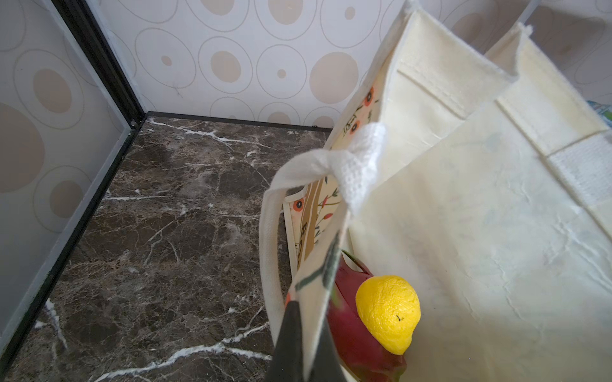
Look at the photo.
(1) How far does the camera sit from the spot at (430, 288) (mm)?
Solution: Around 256 mm.
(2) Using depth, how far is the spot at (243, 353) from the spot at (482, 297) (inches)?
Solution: Estimated: 10.8 in.
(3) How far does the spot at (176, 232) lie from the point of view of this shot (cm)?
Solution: It's about 33.4 cm away.
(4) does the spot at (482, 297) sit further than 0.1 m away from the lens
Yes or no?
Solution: Yes
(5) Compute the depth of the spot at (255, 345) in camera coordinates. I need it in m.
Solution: 0.273 m.
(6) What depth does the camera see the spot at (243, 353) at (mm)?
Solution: The camera is 267 mm from the spot at (243, 353).
